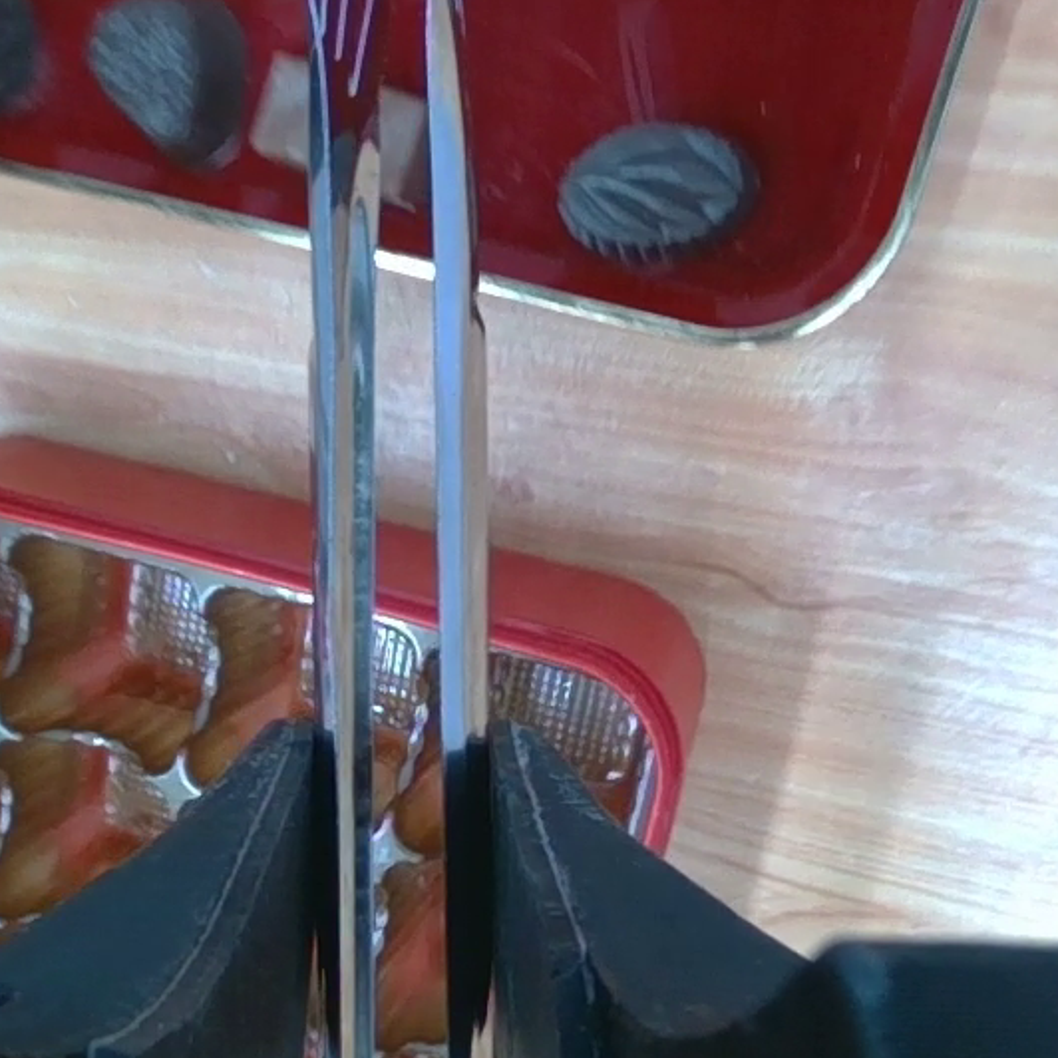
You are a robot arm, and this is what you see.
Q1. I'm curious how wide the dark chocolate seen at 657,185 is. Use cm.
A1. About 3.4 cm.

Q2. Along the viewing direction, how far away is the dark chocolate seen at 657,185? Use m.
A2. It's roughly 0.233 m from the lens.

